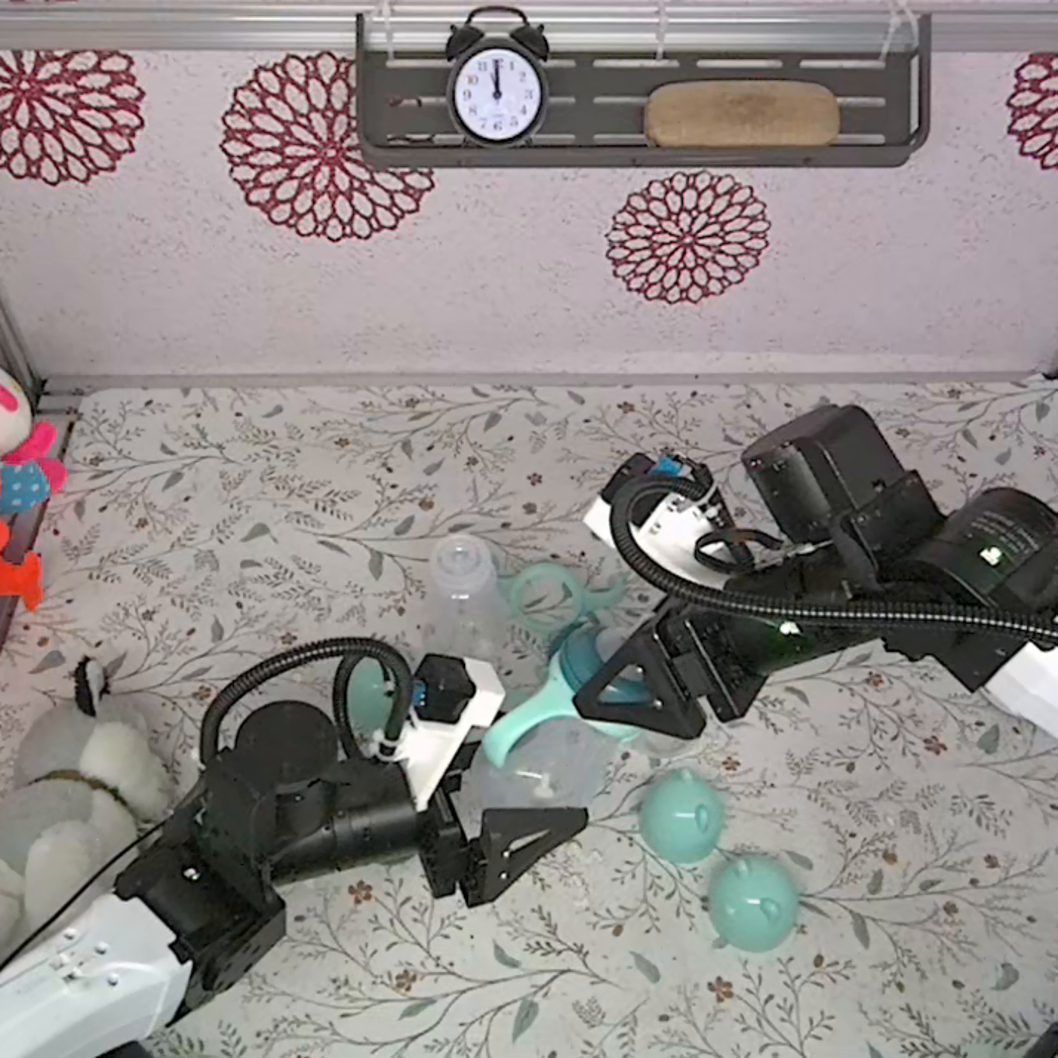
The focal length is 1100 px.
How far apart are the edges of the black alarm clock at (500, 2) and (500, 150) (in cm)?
12.6
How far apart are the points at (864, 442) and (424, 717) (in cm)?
28.9
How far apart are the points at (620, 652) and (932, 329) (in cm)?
80.7
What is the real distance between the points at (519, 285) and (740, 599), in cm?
66.1
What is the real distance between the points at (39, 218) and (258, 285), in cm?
22.4
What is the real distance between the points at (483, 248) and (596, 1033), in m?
0.739
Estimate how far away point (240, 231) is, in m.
1.131
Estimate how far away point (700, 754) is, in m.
0.954
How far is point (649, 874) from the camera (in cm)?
88.9
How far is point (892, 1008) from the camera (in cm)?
82.3
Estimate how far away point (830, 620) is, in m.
0.571
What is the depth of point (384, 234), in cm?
113.5
